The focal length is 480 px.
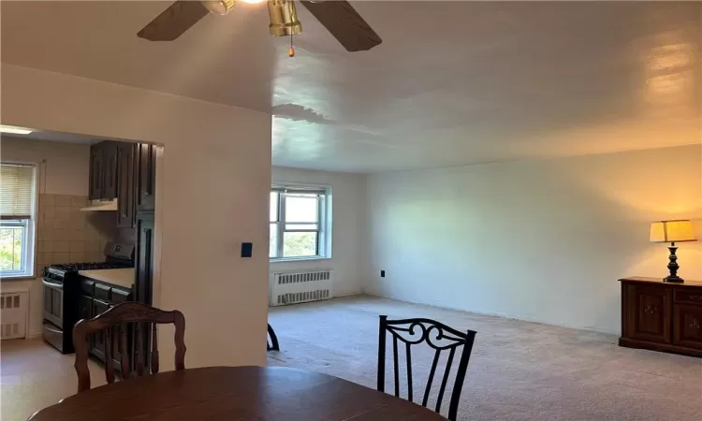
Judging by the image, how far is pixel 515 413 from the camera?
10.9ft

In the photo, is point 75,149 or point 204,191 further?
point 75,149

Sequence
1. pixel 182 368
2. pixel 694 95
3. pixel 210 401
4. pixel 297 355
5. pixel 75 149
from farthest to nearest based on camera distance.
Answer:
pixel 75 149 > pixel 297 355 > pixel 694 95 > pixel 182 368 > pixel 210 401

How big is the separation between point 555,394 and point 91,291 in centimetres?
406

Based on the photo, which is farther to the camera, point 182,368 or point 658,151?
point 658,151

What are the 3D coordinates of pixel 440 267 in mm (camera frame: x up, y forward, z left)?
(-886, 7570, -1398)

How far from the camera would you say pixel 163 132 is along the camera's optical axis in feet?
10.4

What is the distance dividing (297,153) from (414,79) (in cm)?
342

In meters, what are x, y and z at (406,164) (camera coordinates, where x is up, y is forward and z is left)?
(0.68, 7.15, -0.82)

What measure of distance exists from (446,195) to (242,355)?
477 cm

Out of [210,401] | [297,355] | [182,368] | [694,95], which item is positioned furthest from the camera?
[297,355]

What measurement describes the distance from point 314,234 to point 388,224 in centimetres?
130

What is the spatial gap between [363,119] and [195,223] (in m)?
1.57

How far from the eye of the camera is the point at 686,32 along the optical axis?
7.30 ft

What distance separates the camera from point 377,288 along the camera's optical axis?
8.57 metres

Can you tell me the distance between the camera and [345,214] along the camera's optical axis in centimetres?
853

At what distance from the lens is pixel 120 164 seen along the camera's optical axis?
457cm

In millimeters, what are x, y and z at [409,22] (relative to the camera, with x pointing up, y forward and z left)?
(791, 2039, -246)

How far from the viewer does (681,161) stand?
17.2ft

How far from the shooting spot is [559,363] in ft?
14.8

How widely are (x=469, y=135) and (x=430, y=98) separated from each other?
59.0 inches

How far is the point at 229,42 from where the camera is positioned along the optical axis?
226 centimetres

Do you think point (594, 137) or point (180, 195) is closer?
point (180, 195)
